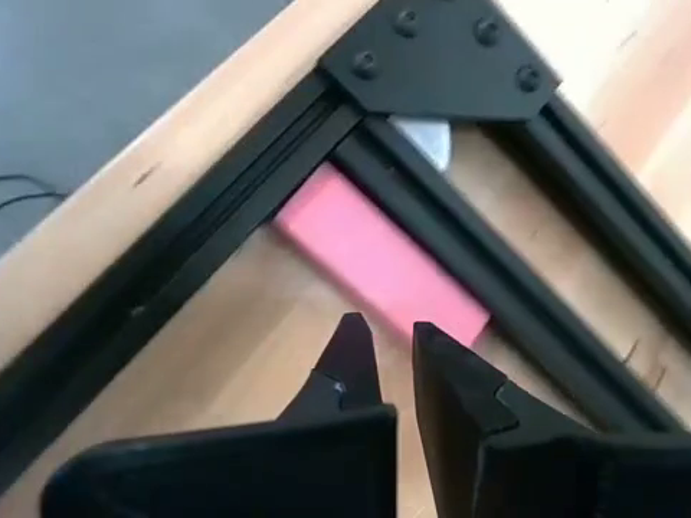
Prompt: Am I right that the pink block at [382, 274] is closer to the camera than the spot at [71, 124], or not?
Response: Yes.

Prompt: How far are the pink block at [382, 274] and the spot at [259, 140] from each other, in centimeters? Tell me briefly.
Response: Roughly 5.4 cm in a straight line.

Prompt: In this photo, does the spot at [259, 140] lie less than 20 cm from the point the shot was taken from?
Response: Yes.

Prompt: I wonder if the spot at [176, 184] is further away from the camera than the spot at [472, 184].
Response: No.

